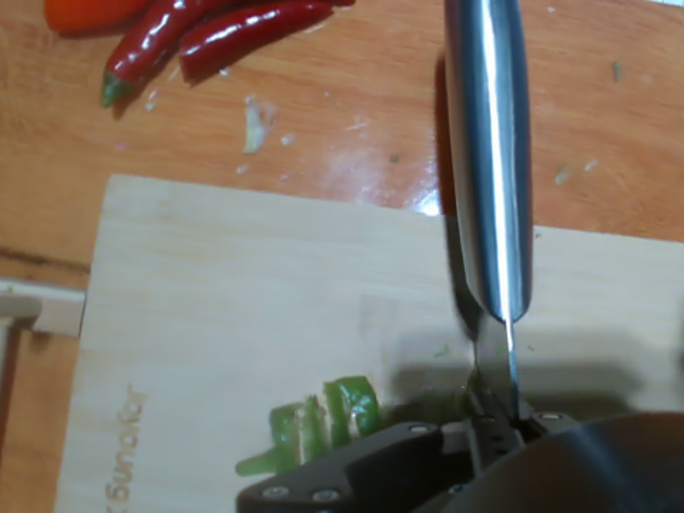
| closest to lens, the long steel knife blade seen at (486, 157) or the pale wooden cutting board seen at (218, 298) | long steel knife blade |
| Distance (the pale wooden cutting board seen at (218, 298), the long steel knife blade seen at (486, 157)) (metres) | 0.134 |
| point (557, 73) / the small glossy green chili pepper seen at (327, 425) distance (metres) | 0.177 |
